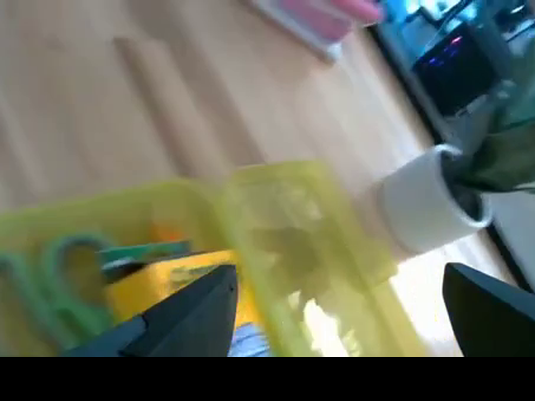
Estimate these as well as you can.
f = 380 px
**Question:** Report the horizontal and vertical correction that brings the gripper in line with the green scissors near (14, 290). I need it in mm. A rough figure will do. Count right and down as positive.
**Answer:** (-158, +46)

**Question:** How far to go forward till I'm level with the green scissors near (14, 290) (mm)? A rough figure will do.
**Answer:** 67

